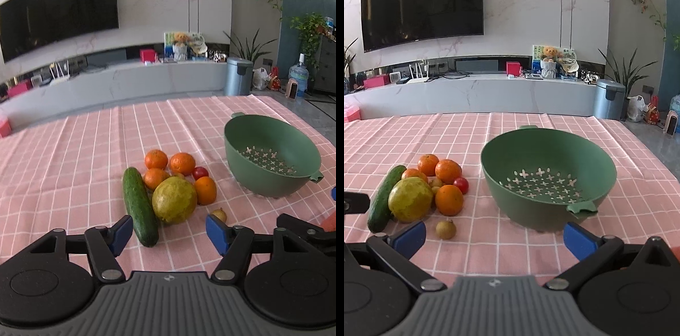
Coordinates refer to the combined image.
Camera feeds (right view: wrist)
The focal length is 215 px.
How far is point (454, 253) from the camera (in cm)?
25.3
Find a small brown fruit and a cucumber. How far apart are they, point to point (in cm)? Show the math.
Small brown fruit: at (445, 229), depth ≈ 26.2 cm
Cucumber: at (386, 198), depth ≈ 28.8 cm
Offset in the image plane ≈ 10.4 cm
Depth offset = 28.8 − 26.2 = 2.6 cm
Straight-line distance = √(offset in the image plane² + depth offset²) = √(10.4² + 2.6²) = 10.7 cm
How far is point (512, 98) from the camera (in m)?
1.725
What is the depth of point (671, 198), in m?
0.317
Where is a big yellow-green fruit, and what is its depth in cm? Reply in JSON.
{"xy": [410, 200], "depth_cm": 26.5}
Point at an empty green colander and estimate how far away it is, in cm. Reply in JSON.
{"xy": [527, 211], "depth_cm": 23.3}
